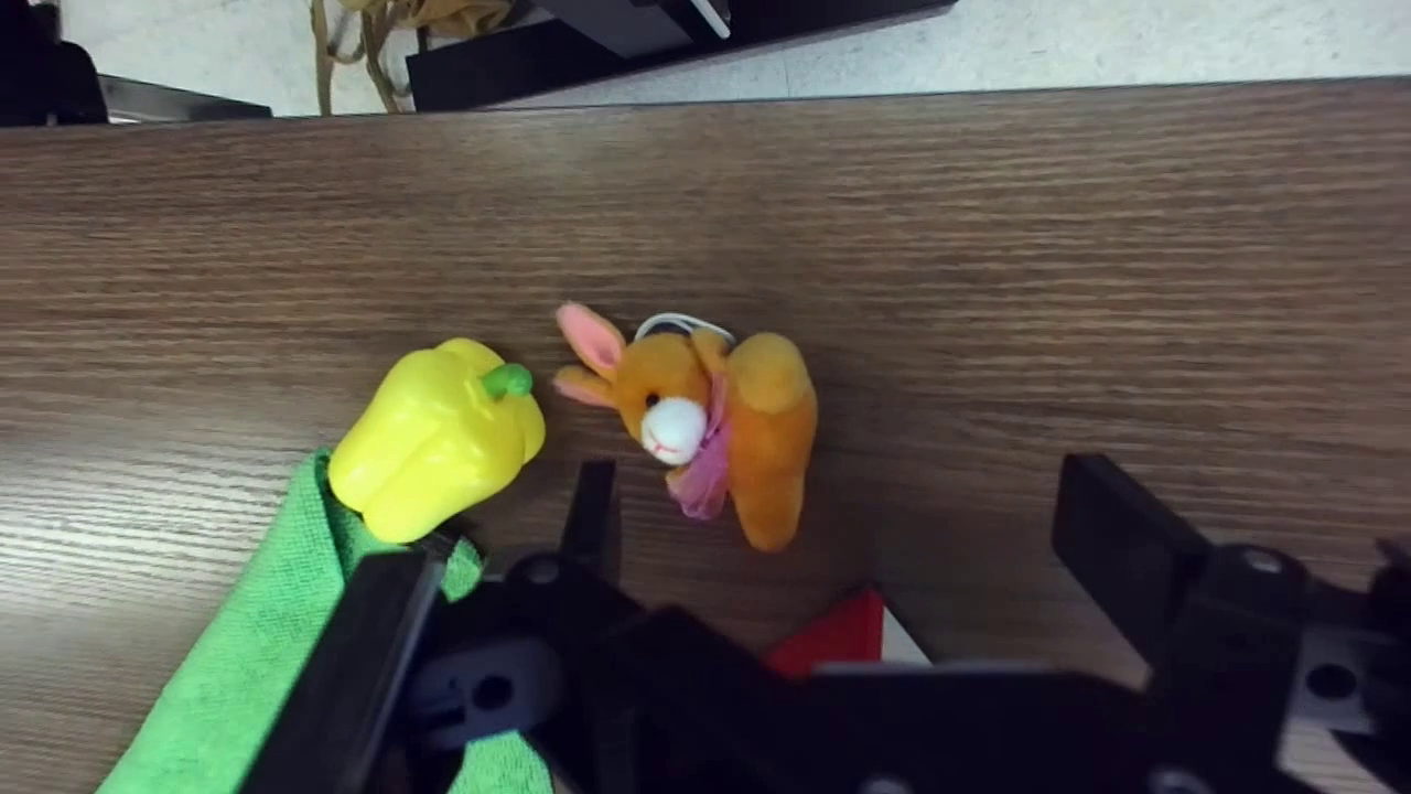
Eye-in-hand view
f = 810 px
**Question:** Distance of the folded green cloth at [222, 685] relative to the yellow pepper at [430, 441]? Use m. Roughly is fine. Just the number.
**Answer:** 0.16

**Question:** gripper aperture needed for the yellow pepper? Use m. Roughly is fine. Just the number.
**Answer:** 0.05

**Question:** wondering how long the yellow pepper is
Use m. Roughly is fine. Just the number.
**Answer:** 0.07

